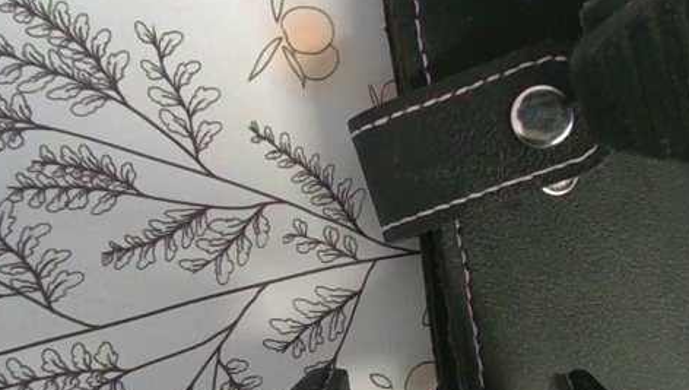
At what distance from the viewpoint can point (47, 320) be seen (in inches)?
4.12

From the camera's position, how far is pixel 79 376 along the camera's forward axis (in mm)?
106

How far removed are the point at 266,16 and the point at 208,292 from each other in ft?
0.159

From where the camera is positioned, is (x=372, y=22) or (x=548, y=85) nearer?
(x=548, y=85)

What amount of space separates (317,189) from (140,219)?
0.029 meters

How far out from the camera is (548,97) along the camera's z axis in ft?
0.311

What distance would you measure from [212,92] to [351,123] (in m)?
0.025

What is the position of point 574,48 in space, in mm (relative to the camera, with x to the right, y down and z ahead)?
(34, -21, 88)

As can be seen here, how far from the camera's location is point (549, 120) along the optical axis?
0.312 ft

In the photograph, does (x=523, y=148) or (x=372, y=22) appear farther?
(x=372, y=22)

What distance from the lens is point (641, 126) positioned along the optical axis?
0.276 feet

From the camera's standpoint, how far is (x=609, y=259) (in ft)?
0.364

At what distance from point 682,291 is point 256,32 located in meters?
0.093

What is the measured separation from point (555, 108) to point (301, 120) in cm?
4.5

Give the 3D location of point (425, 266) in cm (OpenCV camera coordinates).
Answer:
(1.4, 1.3, 11.1)

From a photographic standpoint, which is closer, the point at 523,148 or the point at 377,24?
the point at 523,148

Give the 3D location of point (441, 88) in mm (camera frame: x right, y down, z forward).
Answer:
(15, -17, 97)

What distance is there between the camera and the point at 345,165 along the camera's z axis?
4.60 inches

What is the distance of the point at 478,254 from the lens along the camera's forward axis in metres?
0.104

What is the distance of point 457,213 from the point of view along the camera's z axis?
10.0 centimetres

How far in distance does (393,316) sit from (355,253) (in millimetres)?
14
